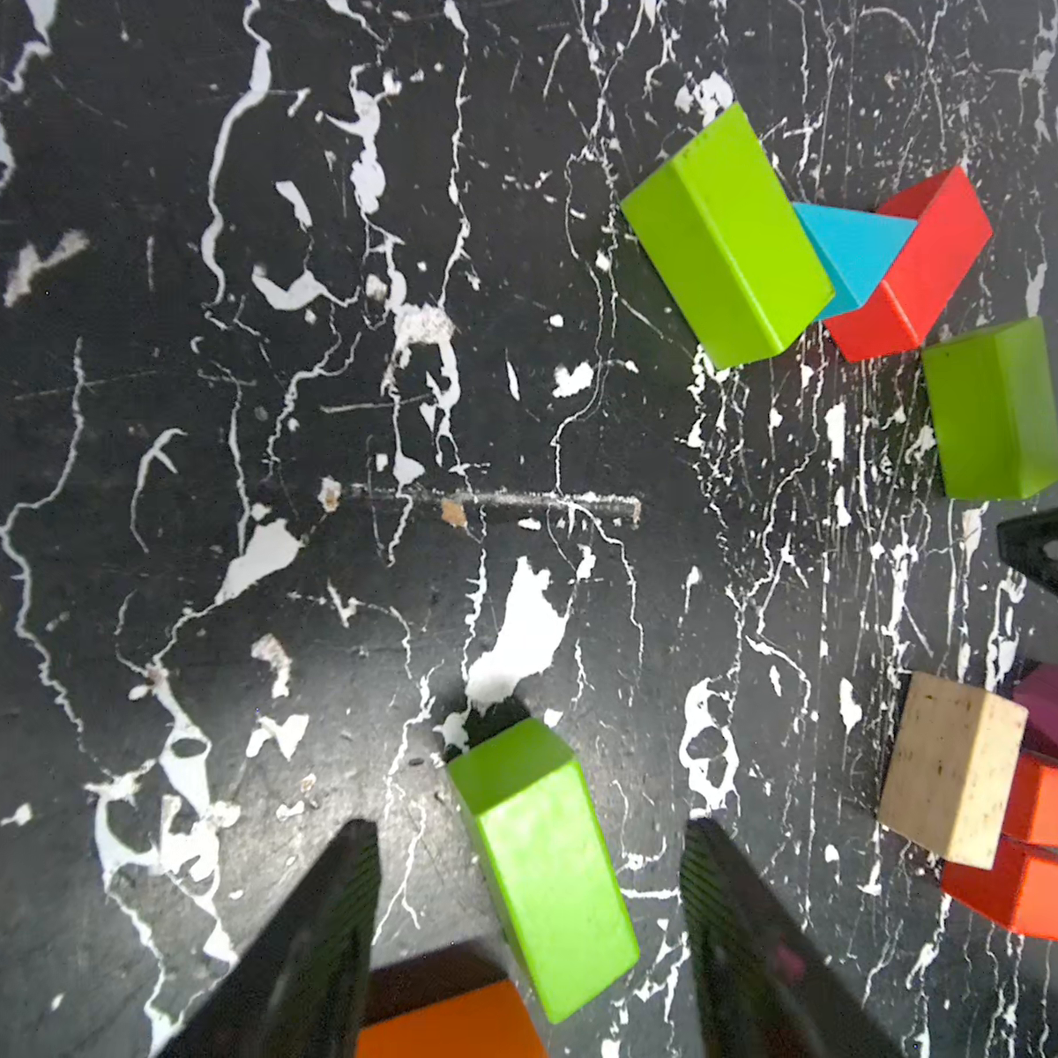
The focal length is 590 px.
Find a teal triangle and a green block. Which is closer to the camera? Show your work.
Teal triangle: pixel (855, 240), depth ≈ 18.1 cm
Green block: pixel (714, 222), depth ≈ 16.0 cm
Compare the depths: 16.0 < 18.1
Closer to the camera: green block
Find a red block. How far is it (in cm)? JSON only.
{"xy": [873, 332], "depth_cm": 20.3}
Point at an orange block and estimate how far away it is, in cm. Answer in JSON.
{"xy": [1038, 894], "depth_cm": 23.1}
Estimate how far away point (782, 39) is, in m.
0.21
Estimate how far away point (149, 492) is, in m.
0.14
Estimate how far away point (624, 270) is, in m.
0.18
